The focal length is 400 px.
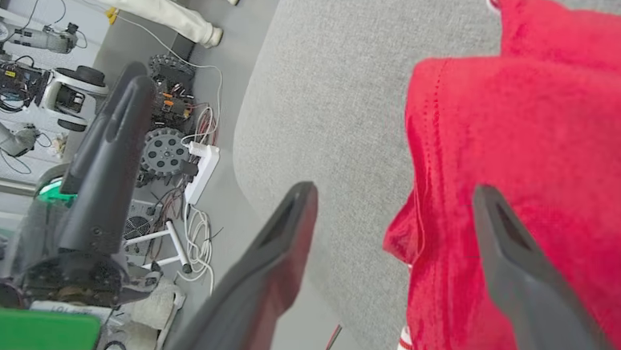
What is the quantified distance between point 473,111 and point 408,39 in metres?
0.104

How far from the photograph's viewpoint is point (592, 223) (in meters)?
0.112

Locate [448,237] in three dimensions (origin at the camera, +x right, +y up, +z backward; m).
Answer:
(0.057, -0.026, -0.157)

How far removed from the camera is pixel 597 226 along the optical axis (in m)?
0.111

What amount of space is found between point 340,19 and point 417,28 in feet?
0.322

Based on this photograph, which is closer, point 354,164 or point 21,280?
point 21,280

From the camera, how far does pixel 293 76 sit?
0.360 metres

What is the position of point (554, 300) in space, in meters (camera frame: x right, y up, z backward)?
(0.043, -0.023, -0.064)

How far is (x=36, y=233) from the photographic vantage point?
0.736ft

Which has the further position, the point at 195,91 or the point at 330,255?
the point at 195,91

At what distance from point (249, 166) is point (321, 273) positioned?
16.9cm

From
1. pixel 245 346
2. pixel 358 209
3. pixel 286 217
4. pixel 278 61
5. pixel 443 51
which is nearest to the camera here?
pixel 245 346

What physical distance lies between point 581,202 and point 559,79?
1.68 inches

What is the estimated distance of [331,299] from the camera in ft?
0.862

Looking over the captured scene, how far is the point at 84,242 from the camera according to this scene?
8.01 inches

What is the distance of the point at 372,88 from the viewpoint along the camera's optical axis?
0.254 m

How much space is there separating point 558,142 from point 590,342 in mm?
85

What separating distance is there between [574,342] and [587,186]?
0.252 feet

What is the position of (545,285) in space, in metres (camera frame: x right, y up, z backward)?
(0.043, -0.021, -0.067)

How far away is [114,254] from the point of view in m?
0.218

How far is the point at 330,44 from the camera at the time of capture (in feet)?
1.029

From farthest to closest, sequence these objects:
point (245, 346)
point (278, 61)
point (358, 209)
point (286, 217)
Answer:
point (278, 61) → point (358, 209) → point (286, 217) → point (245, 346)

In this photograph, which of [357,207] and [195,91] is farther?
[195,91]
